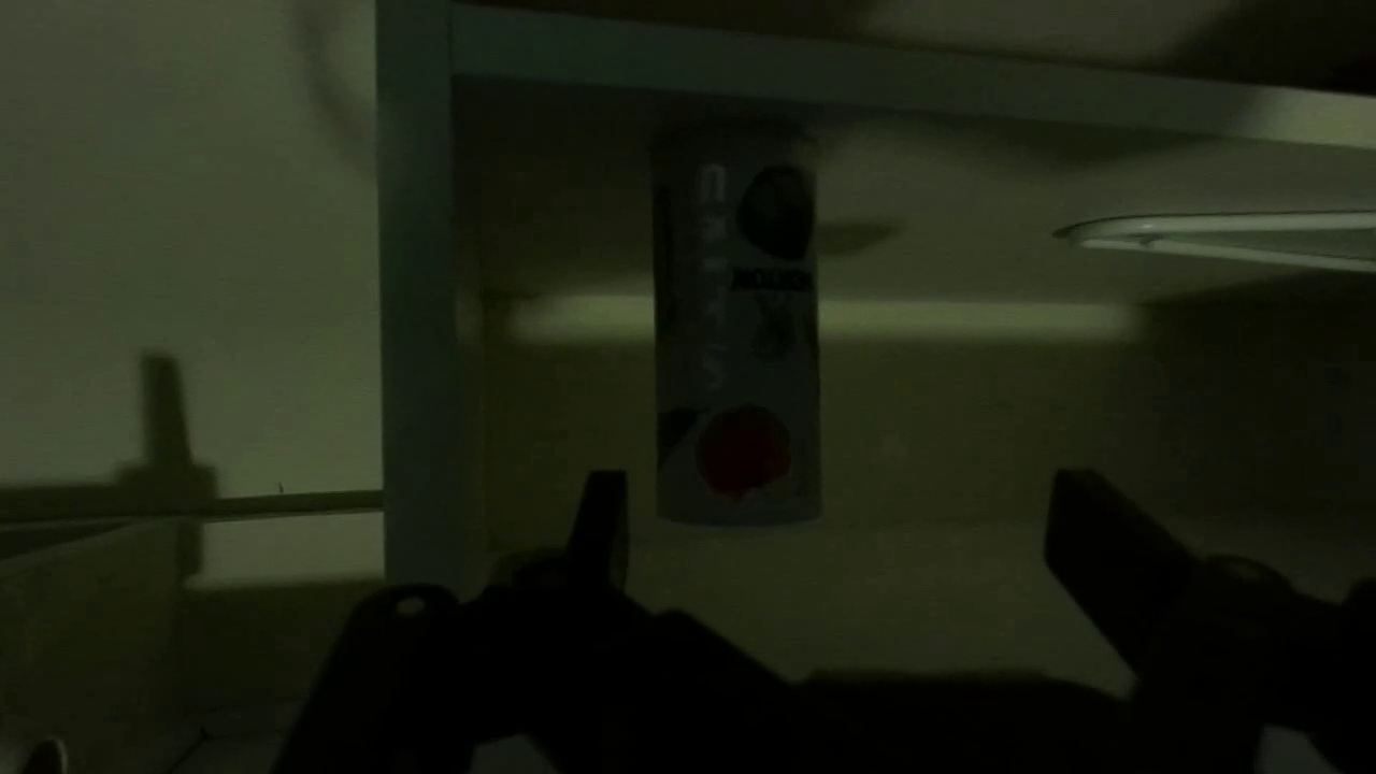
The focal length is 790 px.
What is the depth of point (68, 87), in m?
0.475
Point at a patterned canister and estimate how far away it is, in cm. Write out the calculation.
Location: (736, 324)
Opposite edges: (733, 124), (739, 524)
Span in the image = sqrt((739 - 733)^2 + (524 - 124)^2) = 400 px
Real span ≈ 8.9 cm
Depth = focal length * real span / span in the image = 790 * 8.9 / 400 = 17.6 cm
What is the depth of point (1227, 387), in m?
0.655
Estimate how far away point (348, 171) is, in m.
0.513
